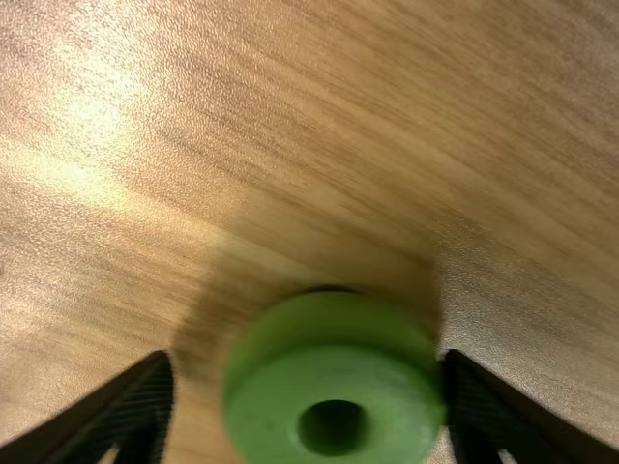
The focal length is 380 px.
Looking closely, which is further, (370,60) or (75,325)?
(75,325)

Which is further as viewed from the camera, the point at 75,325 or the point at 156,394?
the point at 75,325

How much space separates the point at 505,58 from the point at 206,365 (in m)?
0.10

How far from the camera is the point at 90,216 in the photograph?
8.3 cm

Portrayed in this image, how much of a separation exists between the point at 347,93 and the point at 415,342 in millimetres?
53

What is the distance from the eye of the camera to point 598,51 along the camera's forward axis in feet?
0.23

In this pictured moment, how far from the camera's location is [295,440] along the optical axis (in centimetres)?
8.2

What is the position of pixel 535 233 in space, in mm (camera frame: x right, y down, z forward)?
(52, 0, 83)

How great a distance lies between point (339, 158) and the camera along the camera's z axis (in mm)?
77

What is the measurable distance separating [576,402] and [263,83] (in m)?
0.12

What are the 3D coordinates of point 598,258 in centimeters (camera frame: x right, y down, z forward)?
(6.8, 0.6, 8.6)

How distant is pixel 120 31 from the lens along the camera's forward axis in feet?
0.22

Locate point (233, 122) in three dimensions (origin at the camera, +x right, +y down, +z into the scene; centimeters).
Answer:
(-1.4, -2.2, 7.4)

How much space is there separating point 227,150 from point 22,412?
3.98 inches

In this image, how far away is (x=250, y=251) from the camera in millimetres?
86

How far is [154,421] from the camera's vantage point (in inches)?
2.75

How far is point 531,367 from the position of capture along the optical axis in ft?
0.33

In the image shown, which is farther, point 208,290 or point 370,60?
point 208,290

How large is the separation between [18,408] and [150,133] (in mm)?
94

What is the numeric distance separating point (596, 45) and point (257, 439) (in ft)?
0.34

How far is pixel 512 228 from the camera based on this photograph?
83 millimetres
